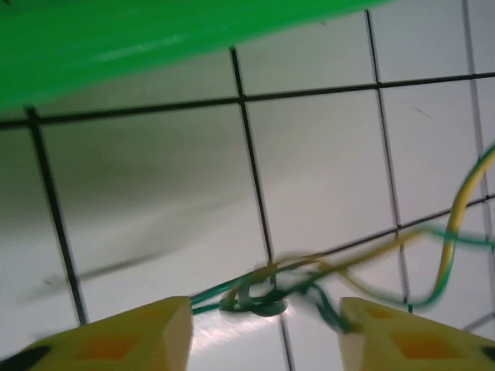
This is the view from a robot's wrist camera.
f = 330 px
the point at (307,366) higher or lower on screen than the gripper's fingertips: lower
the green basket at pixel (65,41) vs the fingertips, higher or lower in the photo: higher
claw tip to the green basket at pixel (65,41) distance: 0.081 m
